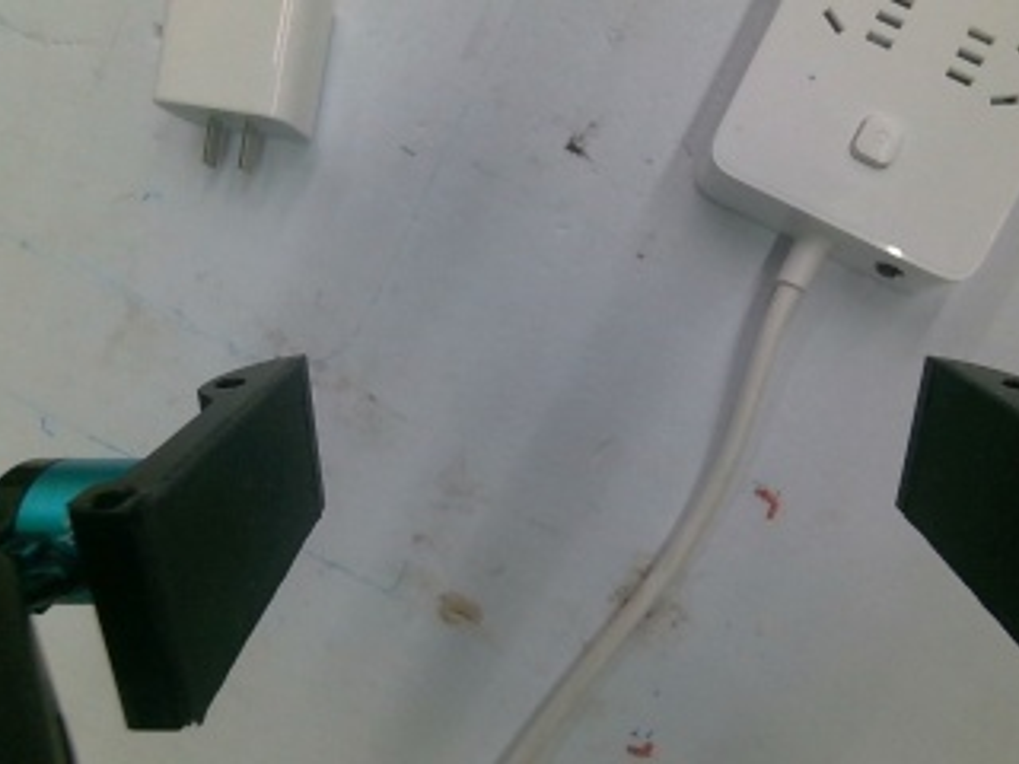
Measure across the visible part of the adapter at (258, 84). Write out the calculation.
True size: about 5.2 cm
Endpoints: (157, 84), (323, 84)
Size in the image = 323 - 157 = 166 px
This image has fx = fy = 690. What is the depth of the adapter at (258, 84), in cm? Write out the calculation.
Depth = focal length * true size / size in the image = 690 * 5.2 / 166 = 21.6 cm
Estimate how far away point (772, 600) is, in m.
0.23
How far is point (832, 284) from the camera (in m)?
0.23
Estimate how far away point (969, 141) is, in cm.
19.7
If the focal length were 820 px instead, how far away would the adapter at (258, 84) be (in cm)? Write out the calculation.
Depth = focal length * true size / size in the image = 820 * 5.2 / 166 = 25.7 cm
